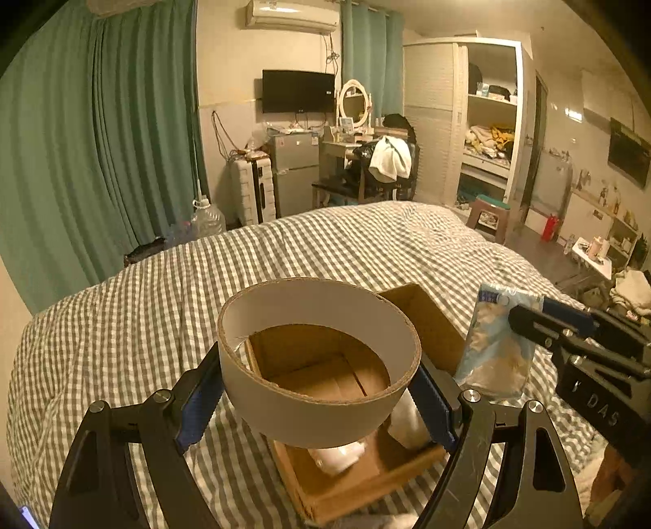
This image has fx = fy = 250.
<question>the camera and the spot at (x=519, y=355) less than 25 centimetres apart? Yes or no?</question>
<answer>Yes</answer>
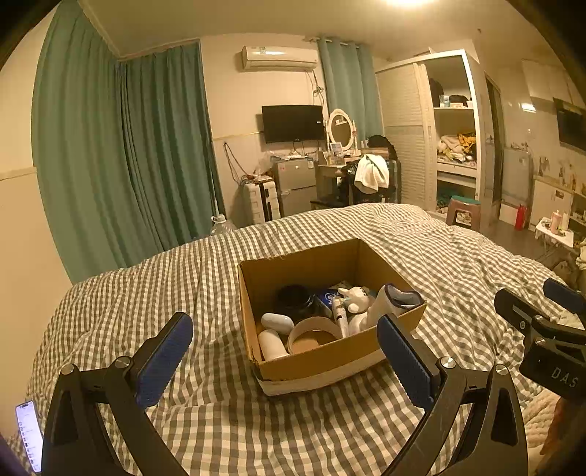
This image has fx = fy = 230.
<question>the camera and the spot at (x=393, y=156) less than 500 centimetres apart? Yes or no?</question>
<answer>Yes</answer>
